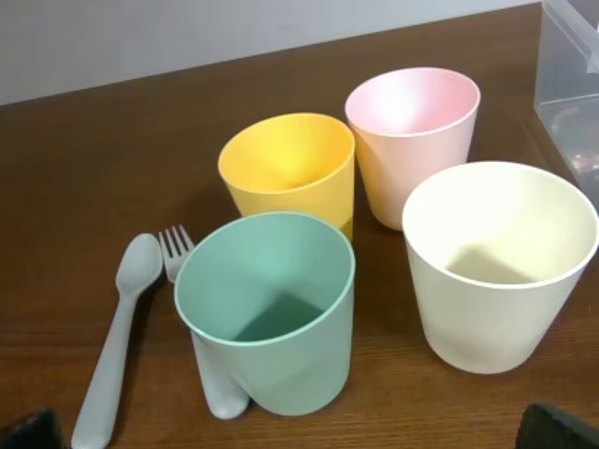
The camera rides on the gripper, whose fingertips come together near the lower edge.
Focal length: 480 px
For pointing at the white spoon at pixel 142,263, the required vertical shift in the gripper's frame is down.
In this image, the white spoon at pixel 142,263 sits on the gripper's left.
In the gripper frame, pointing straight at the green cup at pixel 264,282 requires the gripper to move down.
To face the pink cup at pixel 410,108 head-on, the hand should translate 7 cm right and 3 cm up.
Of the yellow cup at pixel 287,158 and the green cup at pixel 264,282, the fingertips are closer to the green cup.
